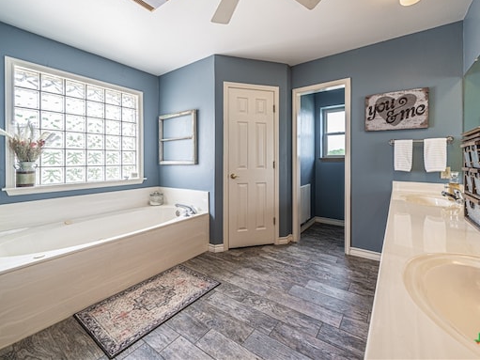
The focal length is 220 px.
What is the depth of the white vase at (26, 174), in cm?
203.3
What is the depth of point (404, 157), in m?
2.12
